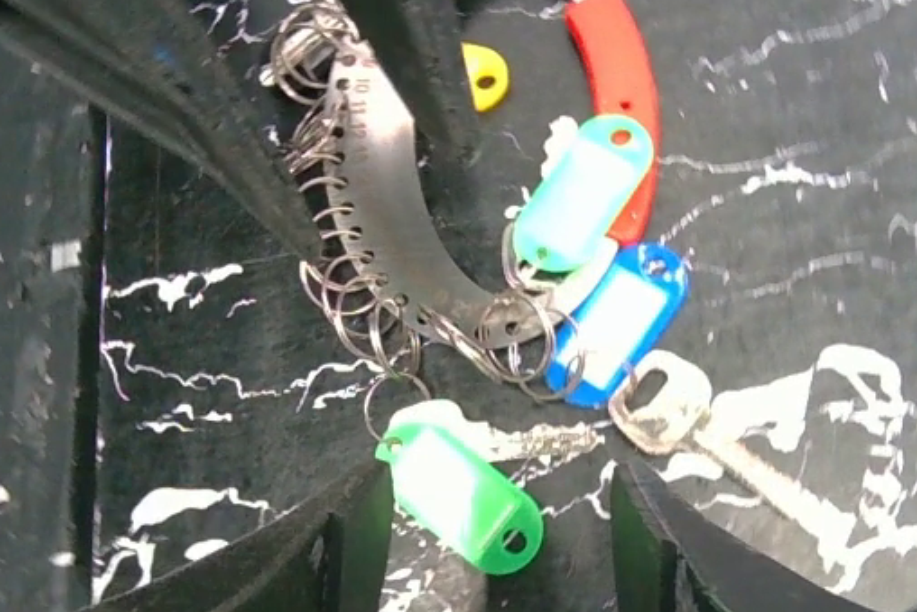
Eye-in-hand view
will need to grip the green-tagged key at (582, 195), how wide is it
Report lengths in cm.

Around 2 cm.

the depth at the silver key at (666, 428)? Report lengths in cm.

Around 20 cm.

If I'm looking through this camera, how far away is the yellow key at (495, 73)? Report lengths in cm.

Around 23 cm.

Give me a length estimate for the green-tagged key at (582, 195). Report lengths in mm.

Around 49 mm.

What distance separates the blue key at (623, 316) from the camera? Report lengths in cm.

Around 20 cm.

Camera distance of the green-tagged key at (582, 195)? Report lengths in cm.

Around 21 cm.

